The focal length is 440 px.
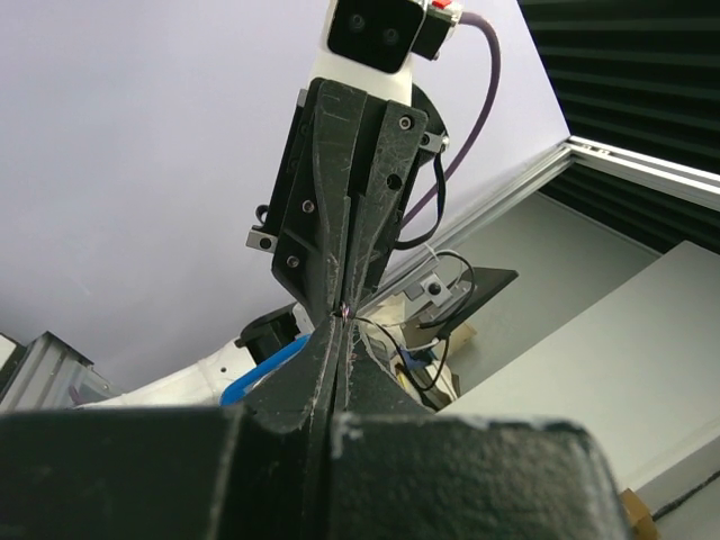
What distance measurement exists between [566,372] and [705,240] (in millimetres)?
1265

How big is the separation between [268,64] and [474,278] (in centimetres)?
48.4

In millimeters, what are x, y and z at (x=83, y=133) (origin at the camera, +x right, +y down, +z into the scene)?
(-375, -194, 599)

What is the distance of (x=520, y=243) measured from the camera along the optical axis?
12.067 feet

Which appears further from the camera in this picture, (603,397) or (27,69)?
(603,397)

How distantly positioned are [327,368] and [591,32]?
10.668 feet

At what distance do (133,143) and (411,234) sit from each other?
0.462 metres

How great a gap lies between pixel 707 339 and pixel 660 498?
862 millimetres

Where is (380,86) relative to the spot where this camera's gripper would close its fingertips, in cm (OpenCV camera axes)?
(1.7, -11.9, 8.7)

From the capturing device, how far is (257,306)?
800 mm

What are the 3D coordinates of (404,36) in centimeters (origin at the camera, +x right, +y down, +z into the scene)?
(2.3, -11.9, 22.0)

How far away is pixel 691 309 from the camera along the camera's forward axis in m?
2.426

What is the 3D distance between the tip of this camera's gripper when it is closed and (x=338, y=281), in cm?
2.9

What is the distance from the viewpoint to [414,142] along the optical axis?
0.217m

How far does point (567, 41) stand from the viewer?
2.808m

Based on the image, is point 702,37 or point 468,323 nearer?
point 702,37

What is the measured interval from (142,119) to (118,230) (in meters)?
0.171

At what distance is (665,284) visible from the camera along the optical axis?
2.620m

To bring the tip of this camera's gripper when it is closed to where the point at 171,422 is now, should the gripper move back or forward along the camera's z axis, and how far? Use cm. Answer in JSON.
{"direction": "back", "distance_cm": 11.6}

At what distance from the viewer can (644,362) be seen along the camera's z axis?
2.328 m

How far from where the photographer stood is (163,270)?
0.717 m

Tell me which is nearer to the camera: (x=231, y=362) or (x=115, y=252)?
(x=231, y=362)

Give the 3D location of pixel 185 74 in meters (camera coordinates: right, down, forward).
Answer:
(-0.237, -0.274, 0.601)

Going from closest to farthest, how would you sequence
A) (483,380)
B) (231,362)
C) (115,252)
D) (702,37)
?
(231,362) < (115,252) < (702,37) < (483,380)

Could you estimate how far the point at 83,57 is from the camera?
562 millimetres

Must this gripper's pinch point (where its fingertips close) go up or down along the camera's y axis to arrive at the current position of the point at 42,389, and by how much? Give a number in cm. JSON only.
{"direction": "down", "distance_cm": 14.9}

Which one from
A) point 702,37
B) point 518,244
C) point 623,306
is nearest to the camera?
point 702,37
